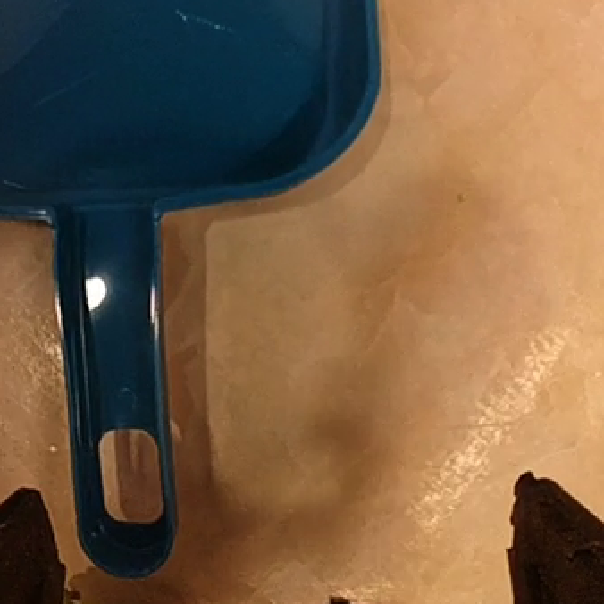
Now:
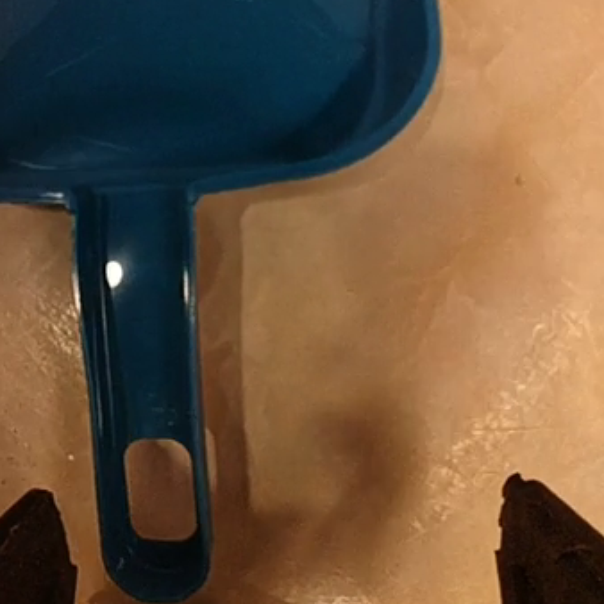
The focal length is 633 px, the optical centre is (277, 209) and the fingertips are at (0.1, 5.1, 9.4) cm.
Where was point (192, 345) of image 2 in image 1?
[157, 346]
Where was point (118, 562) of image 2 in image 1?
[90, 535]
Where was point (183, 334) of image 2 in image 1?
[150, 336]
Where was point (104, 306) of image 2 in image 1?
[82, 312]
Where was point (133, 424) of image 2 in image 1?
[106, 416]
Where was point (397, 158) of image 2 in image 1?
[346, 178]
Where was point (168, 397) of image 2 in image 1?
[137, 392]
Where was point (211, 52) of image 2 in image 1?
[181, 81]
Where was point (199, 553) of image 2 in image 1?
[164, 532]
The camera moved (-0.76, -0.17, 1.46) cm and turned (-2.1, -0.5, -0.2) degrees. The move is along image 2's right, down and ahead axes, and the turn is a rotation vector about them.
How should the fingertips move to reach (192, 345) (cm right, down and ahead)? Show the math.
In image 1: (157, 346)
Lens distortion: small
Without the rotation = (157, 346) rotated by (2.1, 0.5, 0.2) degrees = (163, 321)
Disparity in x = 163 - 192 = -29 px
Pixels from centre = 163 - 277 = -114 px
Depth = (focal length · move right - pixels from centre · move ahead) / disparity = (633 · (-0.76) - (-114) · 1.46) / (-29) = (-481.08 - (-166.44)) / (-29) = -314.64 / (-29) = 10.8 cm
Right of the camera = (x - centre x) · depth / focal length = (192 - 277) · 10.8 / 633 = -1.5 cm
Down from the camera = (y - centre y) · depth / focal length = (345 - 209) · 10.8 / 633 = 2.3 cm
From the fingertips = (right, down, depth) - fingertips = (-1.5, 2.3, 10.8) - (0.1, 5.1, 9.4) = (-1.6, -2.8, 1.4) cm
Between the fingers? no
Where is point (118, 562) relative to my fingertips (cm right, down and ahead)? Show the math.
In image 1: (90, 535)
Lens distortion: large, but it mostly cancels out here
Without the rotation = (90, 535) rotated by (2.1, 0.5, 0.2) degrees = (98, 505)
Disparity in y = 505 - 562 = -57 px
Pixels from centre = 505 - 209 = 296 px
Depth = (focal length · move down - pixels from centre · move ahead) / disparity = (633 · (-0.17) - 296 · 1.46) / (-57) = (-107.61 - 432.16) / (-57) = -539.77 / (-57) = 9.5 cm
Right of the camera ≈ -2.7 cm
Down from the camera ≈ 6.0 cm
From the fingertips = (right, down, depth) - fingertips = (-2.7, 6.0, 9.5) - (0.1, 5.1, 9.4) = (-2.8, 0.9, 0.1) cm
Between the fingers? maybe
